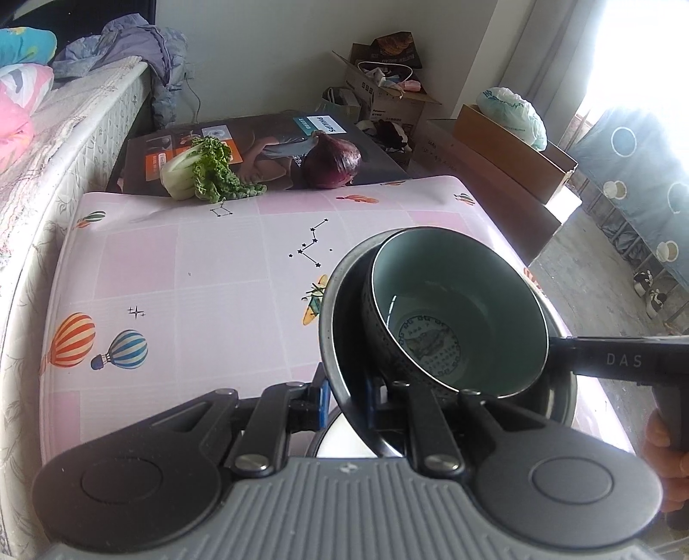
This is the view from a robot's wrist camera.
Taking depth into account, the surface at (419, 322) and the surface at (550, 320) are nine centimetres apart.
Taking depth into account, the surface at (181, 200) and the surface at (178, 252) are fifteen centimetres apart.
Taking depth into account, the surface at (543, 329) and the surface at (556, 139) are one hundred thirty-six centimetres apart.
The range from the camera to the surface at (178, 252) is thirty-three centimetres.
